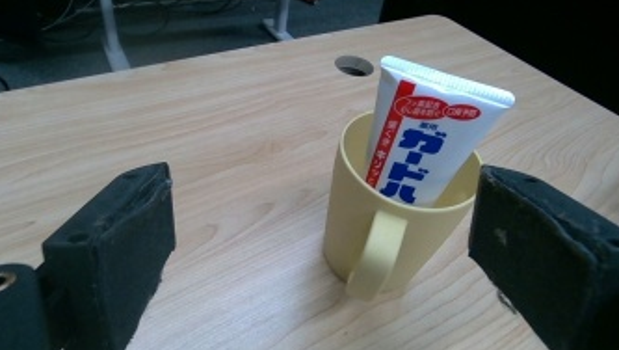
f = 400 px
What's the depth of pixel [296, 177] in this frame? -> 35.4 cm
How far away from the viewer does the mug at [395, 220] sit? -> 21.5 cm
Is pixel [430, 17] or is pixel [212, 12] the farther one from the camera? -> pixel [212, 12]
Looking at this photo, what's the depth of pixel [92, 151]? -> 33.4 cm
